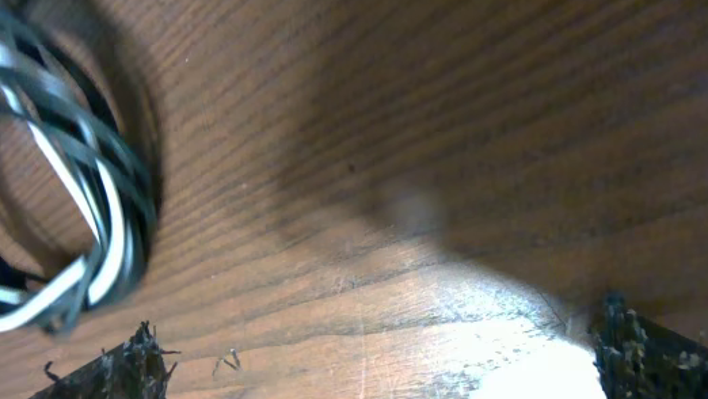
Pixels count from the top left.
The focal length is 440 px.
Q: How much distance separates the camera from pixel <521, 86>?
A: 9.1 centimetres
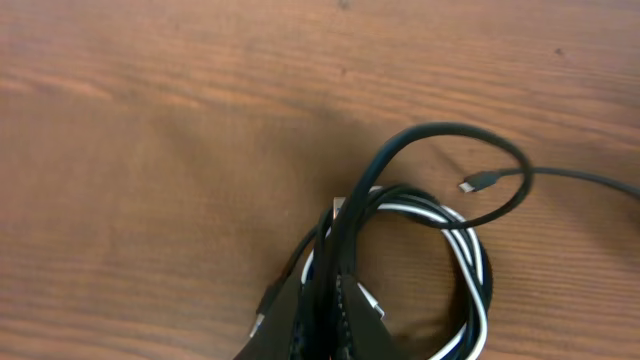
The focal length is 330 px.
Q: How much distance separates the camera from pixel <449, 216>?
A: 22.1 centimetres
